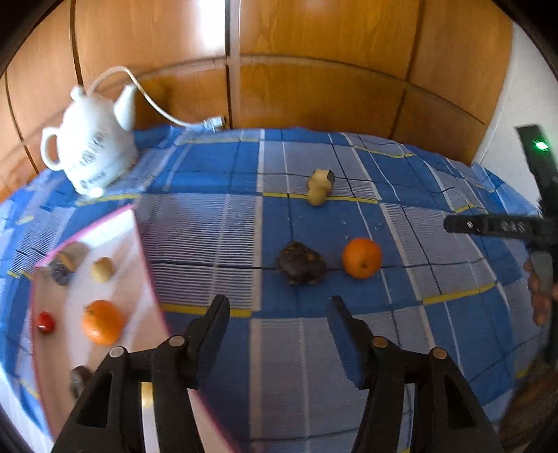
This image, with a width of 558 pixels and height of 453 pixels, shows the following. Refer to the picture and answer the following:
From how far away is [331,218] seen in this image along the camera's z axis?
0.256 m

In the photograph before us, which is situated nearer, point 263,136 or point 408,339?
point 408,339

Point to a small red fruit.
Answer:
(46, 322)

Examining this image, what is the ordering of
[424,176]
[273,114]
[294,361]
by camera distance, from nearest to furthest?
[294,361] → [424,176] → [273,114]

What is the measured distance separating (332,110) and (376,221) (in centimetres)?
29.9

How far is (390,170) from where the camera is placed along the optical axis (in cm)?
34.1

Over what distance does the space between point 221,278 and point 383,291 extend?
163 millimetres

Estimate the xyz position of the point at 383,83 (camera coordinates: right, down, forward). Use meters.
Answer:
(0.234, -0.351, 0.331)

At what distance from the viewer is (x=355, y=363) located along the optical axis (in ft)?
0.222

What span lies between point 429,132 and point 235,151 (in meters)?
0.510

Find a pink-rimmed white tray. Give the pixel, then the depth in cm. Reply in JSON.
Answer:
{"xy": [119, 237], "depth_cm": 21.0}

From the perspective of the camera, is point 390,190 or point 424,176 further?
point 424,176

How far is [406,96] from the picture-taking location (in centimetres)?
34.7

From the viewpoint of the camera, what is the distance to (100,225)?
19.3 centimetres

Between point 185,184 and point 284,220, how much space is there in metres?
0.150

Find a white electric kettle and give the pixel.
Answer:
[91,146]

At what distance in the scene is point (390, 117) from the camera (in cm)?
40.0

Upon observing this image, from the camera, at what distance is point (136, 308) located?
163 millimetres

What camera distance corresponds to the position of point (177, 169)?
0.296m

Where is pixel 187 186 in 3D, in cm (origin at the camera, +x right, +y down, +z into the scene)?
(-12.4, -7.8, 27.2)

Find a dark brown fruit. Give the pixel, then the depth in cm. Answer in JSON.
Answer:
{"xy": [302, 263], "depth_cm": 18.0}

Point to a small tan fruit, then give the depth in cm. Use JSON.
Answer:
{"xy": [316, 197], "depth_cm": 25.9}
